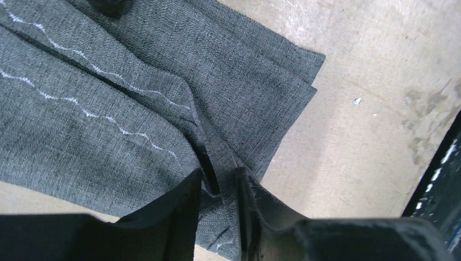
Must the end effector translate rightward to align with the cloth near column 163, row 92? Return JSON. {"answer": false}
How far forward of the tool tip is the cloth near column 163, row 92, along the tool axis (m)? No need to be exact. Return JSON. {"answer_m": 0.03}
